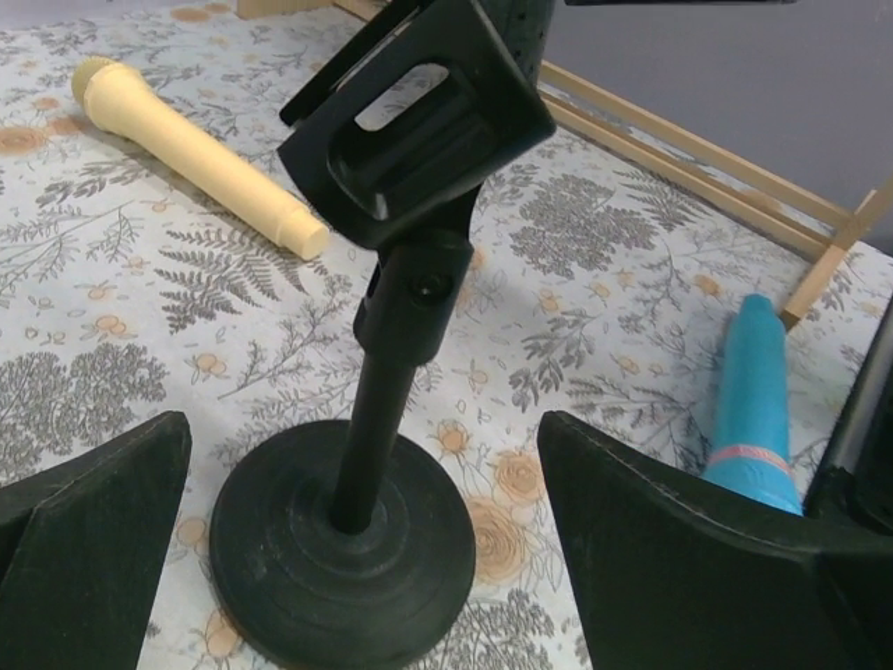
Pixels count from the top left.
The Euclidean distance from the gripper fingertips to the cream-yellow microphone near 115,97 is 36.9 cm.
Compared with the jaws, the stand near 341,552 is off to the left.
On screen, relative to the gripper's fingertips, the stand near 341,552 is lower.
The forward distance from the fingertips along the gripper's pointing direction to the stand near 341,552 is 0.6 cm.
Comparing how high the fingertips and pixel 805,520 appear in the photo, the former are higher.
